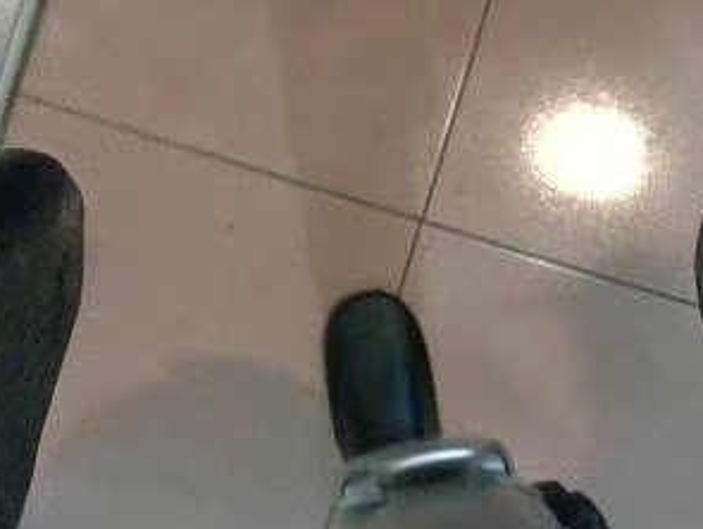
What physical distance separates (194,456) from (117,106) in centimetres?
24.3

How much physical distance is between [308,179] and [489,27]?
162mm

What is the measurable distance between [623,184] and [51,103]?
15.48 inches

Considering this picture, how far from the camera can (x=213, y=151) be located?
65.6 centimetres

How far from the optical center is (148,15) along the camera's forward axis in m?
0.648

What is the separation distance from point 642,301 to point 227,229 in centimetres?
28.6

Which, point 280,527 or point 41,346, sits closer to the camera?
point 41,346

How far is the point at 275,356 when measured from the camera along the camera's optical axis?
67.0 cm

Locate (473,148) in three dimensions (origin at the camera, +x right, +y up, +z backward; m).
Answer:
(0.082, 0.079, -0.660)

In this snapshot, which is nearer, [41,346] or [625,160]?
[41,346]

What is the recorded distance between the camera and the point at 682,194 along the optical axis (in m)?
0.666

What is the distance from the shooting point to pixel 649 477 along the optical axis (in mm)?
682

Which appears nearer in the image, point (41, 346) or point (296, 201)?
point (41, 346)

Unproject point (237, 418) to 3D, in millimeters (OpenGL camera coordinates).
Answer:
(-78, -102, -673)

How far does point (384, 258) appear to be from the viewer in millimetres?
666

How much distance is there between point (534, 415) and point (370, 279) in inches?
5.69

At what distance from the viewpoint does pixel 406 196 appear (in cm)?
66.2

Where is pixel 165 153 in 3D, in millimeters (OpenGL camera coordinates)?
(-127, 76, -656)

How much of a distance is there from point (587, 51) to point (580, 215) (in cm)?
11.2

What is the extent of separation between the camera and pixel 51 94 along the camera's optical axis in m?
0.650

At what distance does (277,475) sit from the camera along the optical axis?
67.7 centimetres
